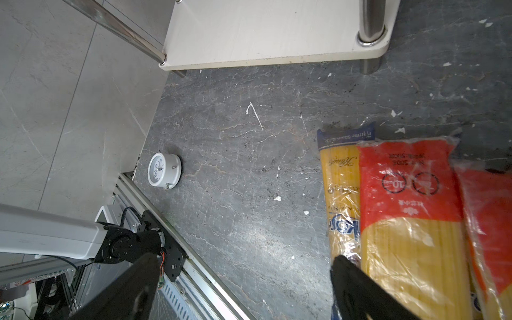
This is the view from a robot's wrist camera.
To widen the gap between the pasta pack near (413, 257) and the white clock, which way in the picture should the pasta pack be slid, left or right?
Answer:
Right
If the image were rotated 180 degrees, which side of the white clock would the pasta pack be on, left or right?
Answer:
Left
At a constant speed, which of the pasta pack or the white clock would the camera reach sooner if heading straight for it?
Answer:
The pasta pack
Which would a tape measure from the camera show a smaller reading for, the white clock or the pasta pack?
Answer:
The pasta pack
